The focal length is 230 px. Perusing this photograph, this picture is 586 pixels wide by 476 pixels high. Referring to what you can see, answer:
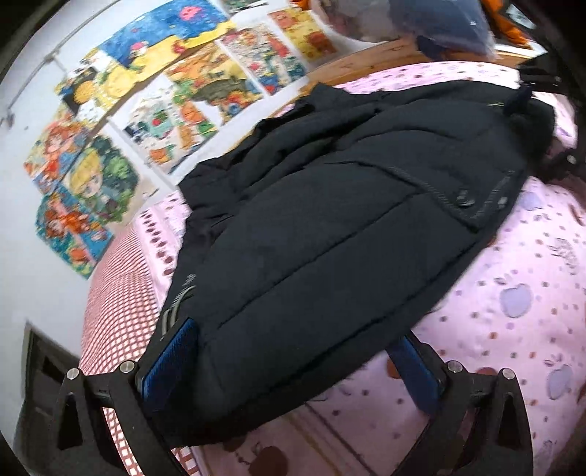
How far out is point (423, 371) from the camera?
62mm

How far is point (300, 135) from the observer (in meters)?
0.317

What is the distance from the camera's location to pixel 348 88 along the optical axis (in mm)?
486

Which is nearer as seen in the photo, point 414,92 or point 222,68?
point 414,92

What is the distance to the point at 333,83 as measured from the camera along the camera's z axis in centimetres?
71.9

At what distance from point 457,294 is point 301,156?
0.285 m

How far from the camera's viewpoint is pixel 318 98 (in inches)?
18.59

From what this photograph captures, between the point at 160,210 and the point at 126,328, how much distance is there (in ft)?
1.161

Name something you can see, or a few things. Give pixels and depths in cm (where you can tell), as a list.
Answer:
- red-checked cloth (117, 286): 29.1 cm
- large black padded jacket (329, 227)
- pink apple-print bedsheet (512, 293)

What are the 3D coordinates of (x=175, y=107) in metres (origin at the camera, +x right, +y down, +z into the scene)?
(-0.427, -0.556, 0.635)

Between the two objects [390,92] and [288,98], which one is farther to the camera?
[288,98]

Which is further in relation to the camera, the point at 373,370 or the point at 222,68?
the point at 222,68

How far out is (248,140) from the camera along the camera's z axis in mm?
453

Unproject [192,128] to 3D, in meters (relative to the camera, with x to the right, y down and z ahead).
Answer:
(-0.368, -0.480, 0.704)

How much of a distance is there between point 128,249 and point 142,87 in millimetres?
671

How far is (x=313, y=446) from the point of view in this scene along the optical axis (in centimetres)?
7.7

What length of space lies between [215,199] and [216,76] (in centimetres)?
67.6

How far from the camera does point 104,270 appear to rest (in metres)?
0.355
